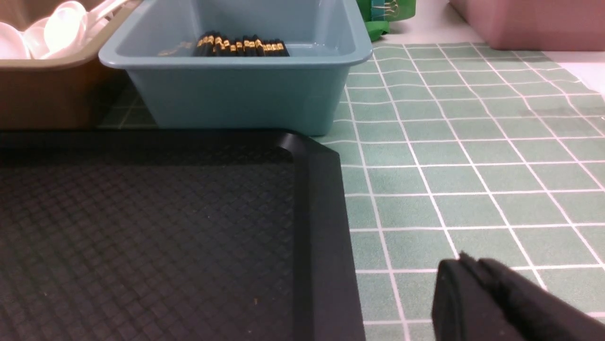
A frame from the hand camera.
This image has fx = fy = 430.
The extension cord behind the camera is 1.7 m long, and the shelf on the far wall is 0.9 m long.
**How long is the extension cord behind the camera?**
The extension cord is 1.7 m long.

**the point at (338, 306) or the black tray at pixel (321, 213) nearer to camera**
The point at (338, 306).

**Determine the distance from the black tray at pixel (321, 213) to the point at (338, 306). Measure in cm. No need to be exact. Write numbers in words.**
Seven centimetres.

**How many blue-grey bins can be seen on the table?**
One

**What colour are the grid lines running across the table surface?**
White

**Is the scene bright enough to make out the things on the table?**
Yes, the scene is well lit and the things on the table are easy to make out.

